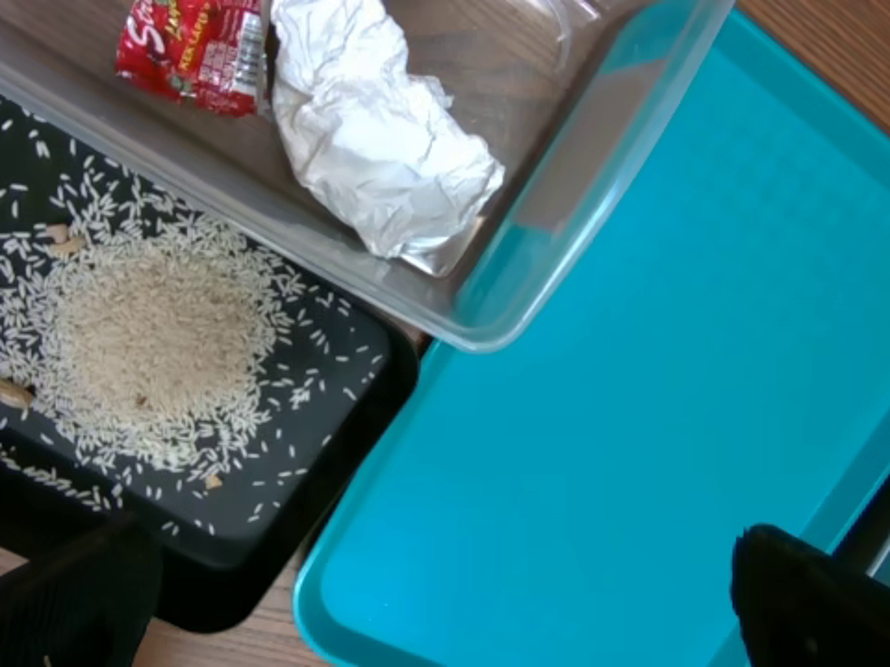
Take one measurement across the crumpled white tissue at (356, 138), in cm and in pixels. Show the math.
Actual size ~ 7.4 cm
Opposite edges: (299, 182), (437, 79)
Size in pixels = sqrt((437 - 299)**2 + (182 - 79)**2) = 172 px
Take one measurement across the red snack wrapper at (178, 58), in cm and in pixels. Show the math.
Actual size ~ 6.0 cm
Opposite edges: (117, 58), (264, 58)
Size in pixels = 264 - 117 = 147 px
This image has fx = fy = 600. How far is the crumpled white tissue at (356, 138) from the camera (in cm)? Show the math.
Depth = focal length * actual size / size in pixels = 600 * 7.4 / 172 = 25.8 cm
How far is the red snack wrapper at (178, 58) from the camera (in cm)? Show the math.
Depth = focal length * actual size / size in pixels = 600 * 6.0 / 147 = 24.5 cm
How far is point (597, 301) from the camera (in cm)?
33.6
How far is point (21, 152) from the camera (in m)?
0.27
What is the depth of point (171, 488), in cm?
31.8
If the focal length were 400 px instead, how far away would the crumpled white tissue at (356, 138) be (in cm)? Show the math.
Depth = focal length * actual size / size in pixels = 400 * 7.4 / 172 = 17.2 cm
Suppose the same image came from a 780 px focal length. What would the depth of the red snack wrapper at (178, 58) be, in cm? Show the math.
Depth = focal length * actual size / size in pixels = 780 * 6.0 / 147 = 31.8 cm
